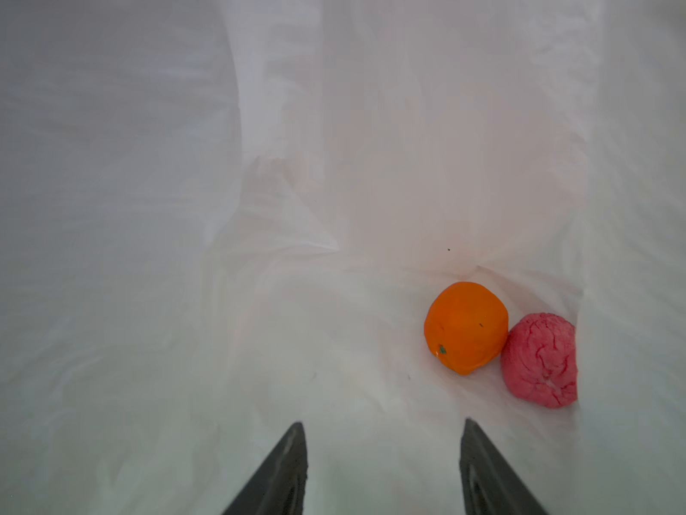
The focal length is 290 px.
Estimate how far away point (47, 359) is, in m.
0.266
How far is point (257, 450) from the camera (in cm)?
21.4
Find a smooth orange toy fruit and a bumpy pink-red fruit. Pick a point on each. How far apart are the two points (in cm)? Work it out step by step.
Smooth orange toy fruit: pixel (467, 319), depth ~ 23.8 cm
Bumpy pink-red fruit: pixel (538, 363), depth ~ 22.5 cm
Gap across the image ~ 6.0 cm
Depth gap = 23.8 - 22.5 = 1.3 cm
Straight-line distance = sqrt(gap across the image**2 + depth gap**2) = sqrt(6.0**2 + 1.3**2) = 6.1 cm
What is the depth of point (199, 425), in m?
0.227
